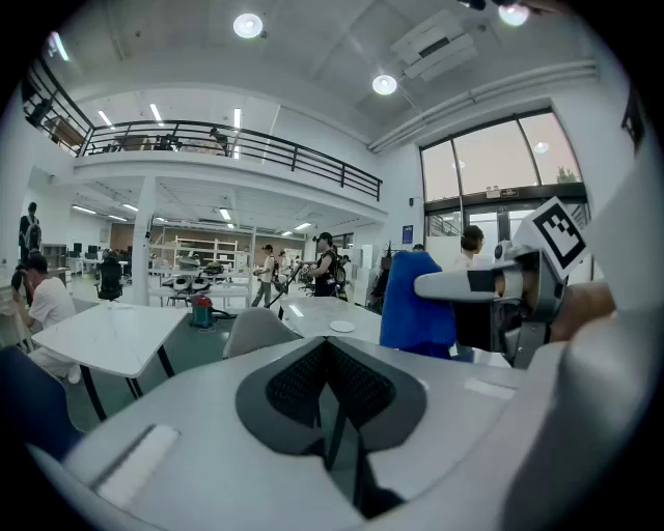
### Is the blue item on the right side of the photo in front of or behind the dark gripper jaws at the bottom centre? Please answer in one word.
Behind

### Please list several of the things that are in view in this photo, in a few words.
Tables, chairs, people, ceiling lights, windows

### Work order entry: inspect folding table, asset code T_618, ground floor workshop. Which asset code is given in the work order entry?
The asset code given is T_618.

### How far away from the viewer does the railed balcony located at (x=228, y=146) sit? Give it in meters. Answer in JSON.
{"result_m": 2.39}

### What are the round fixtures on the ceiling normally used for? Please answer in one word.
Lighting

